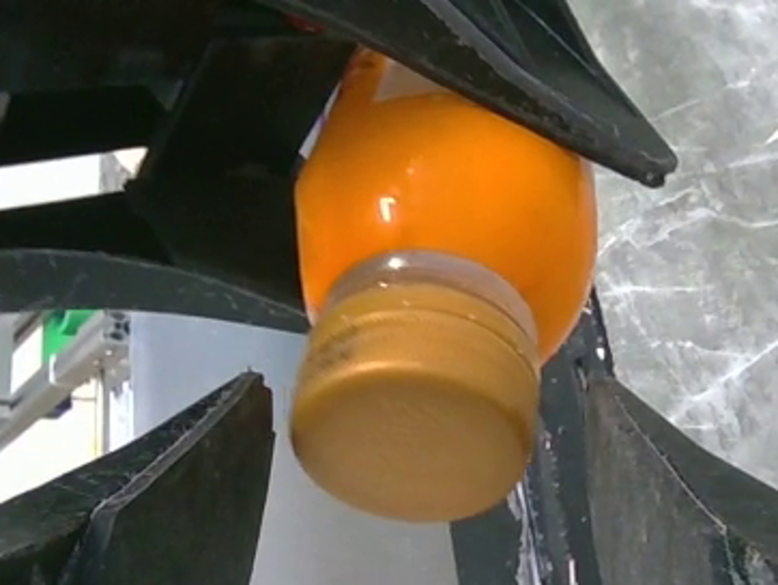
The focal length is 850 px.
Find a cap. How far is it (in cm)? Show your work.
Position in the image: (420, 379)
Edge pixels: (296, 388), (535, 415)
Apparent size = sqrt((535 - 296)^2 + (415 - 388)^2) = 241 px
Actual size: about 3.7 cm
Depth = focal length * actual size / apparent size = 850 * 3.7 / 241 = 13.0 cm
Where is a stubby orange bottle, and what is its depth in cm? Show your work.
Position in the image: (448, 222)
Edge pixels: (348, 502), (487, 113)
Apparent size = sqrt((487 - 348)^2 + (502 - 113)^2) = 413 px
Actual size: about 7.3 cm
Depth = focal length * actual size / apparent size = 850 * 7.3 / 413 = 15.0 cm
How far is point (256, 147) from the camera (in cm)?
20.0
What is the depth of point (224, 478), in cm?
11.7
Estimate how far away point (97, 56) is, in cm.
15.3
